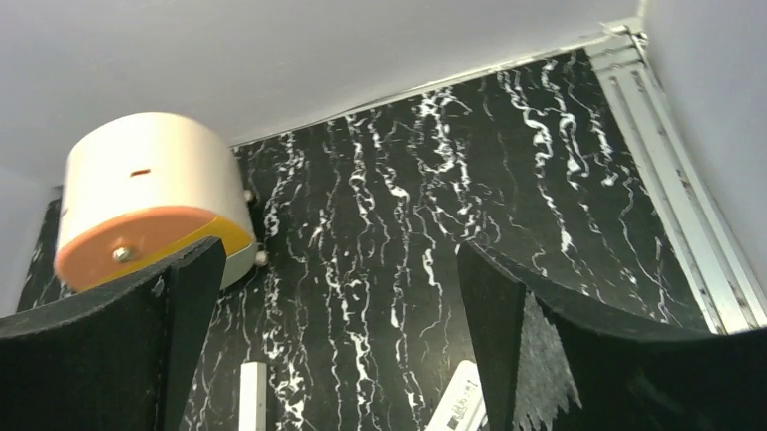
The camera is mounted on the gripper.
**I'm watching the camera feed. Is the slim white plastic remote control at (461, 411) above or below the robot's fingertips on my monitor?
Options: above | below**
below

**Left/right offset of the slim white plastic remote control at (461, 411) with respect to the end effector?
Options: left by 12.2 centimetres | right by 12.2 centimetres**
right by 12.2 centimetres

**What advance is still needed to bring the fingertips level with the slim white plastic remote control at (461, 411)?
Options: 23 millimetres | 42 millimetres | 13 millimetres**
42 millimetres

